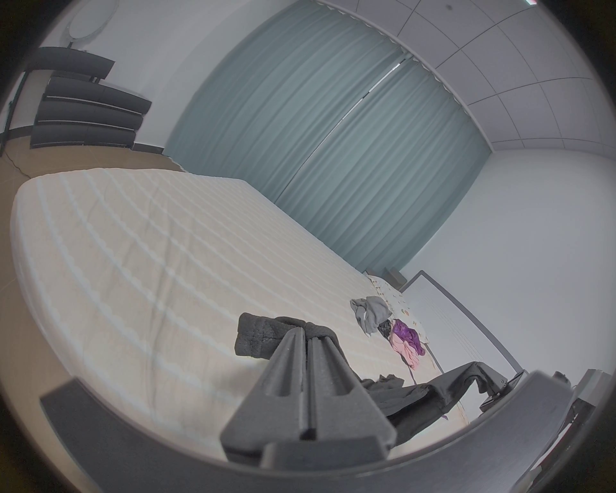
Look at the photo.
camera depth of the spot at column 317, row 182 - 1.63 meters
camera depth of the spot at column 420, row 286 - 1.47 meters
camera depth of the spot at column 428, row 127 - 1.36 meters
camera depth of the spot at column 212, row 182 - 0.82 meters
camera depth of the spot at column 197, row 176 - 0.74 meters
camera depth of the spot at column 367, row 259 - 1.90 meters
